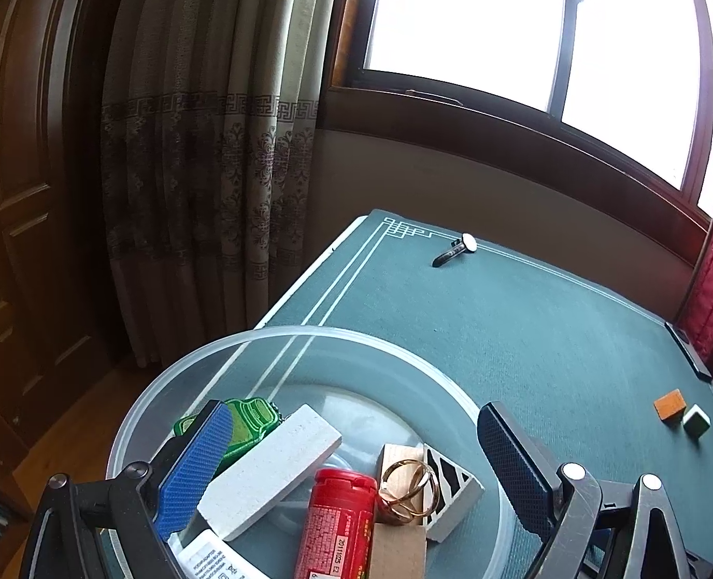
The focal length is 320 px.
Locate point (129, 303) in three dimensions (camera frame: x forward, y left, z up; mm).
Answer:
(820, 716, -32)

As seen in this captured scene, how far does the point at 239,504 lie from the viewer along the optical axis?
128mm

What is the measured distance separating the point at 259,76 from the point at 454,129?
0.443 m

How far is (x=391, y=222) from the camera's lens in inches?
21.45

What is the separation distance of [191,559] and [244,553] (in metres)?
0.033

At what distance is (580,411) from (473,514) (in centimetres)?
16.3

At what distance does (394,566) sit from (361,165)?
0.762m

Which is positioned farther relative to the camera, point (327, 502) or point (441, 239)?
point (441, 239)

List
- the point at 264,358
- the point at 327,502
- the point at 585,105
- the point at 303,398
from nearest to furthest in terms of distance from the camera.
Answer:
1. the point at 327,502
2. the point at 303,398
3. the point at 264,358
4. the point at 585,105

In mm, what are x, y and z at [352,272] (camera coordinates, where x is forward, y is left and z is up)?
(379, 5, 21)

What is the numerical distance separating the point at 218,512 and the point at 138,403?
0.265 ft

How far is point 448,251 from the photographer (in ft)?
1.418

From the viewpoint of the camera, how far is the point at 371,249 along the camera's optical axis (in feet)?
1.441

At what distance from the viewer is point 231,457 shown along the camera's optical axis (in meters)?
0.150

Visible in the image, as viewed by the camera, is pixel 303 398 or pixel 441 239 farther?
pixel 441 239

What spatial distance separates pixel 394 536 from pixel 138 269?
0.955 m

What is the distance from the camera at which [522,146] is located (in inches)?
23.07

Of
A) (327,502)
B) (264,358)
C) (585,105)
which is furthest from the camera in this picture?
(585,105)

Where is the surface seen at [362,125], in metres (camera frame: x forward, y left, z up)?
(0.690, -0.015, 0.392)

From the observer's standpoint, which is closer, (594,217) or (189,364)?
(189,364)

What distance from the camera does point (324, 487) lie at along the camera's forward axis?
13.0cm

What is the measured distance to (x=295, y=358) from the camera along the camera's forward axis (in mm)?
249

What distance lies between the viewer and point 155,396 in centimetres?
15.9
